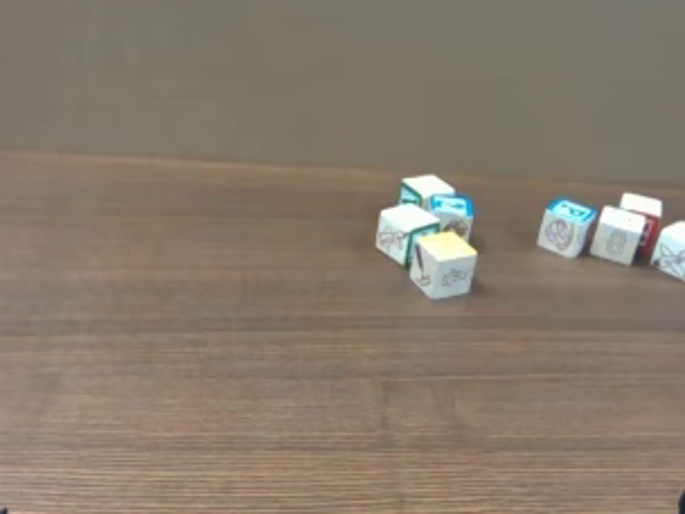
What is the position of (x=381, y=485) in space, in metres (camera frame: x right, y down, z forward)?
(0.018, 0.103, 0.331)

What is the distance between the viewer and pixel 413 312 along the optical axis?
45.6 centimetres

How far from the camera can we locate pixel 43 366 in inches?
14.91

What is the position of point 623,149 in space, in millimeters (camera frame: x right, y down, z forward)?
(256, -97, 661)

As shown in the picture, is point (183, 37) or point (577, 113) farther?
point (577, 113)

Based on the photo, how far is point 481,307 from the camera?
469mm

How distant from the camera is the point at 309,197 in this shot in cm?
58.4

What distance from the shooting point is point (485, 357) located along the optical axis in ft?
1.390

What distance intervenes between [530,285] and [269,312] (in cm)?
18.2

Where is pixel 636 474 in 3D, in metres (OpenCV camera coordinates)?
(0.142, 0.105, 0.352)

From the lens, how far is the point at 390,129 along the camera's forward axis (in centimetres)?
62.9

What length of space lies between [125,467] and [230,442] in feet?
0.160

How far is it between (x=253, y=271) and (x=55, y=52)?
0.257 meters

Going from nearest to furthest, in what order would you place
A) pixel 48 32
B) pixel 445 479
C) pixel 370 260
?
pixel 445 479
pixel 370 260
pixel 48 32

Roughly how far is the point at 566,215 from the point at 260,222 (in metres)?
0.224

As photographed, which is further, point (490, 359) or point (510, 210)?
point (510, 210)

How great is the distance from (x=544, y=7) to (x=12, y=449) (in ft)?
1.628

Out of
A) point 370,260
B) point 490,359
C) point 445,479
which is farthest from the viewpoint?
point 370,260

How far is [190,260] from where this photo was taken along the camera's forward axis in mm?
484

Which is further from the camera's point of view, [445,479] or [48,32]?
[48,32]

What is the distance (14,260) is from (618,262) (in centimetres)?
41.9

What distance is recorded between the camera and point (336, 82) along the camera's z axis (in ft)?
1.979

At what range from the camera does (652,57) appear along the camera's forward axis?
2.023 feet
